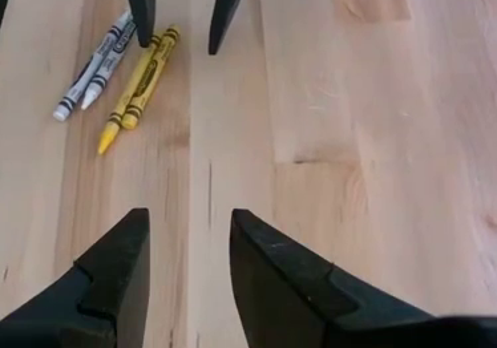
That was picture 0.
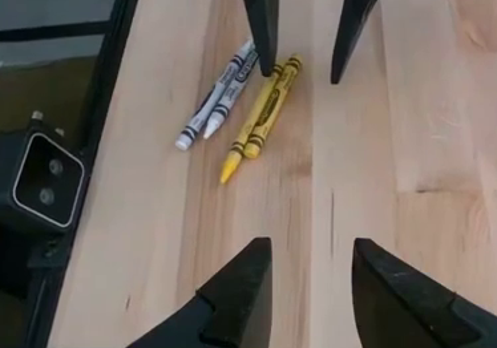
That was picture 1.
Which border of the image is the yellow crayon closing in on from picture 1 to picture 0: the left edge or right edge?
Left edge

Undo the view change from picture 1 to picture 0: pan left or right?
Left

